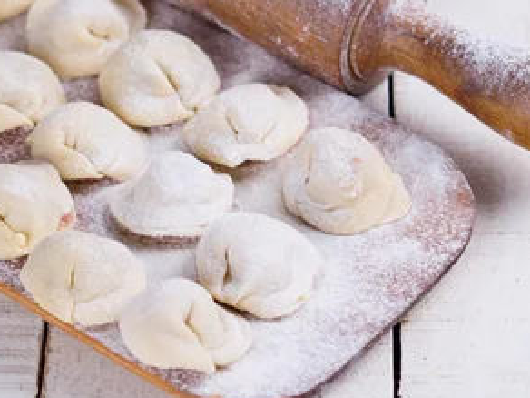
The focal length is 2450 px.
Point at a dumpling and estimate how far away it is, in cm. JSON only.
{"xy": [6, 209], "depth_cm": 75.2}
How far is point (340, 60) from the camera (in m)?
0.806
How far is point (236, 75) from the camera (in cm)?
82.6
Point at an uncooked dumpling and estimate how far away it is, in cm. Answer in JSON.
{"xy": [182, 329], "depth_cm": 72.1}
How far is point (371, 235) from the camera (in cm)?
76.1
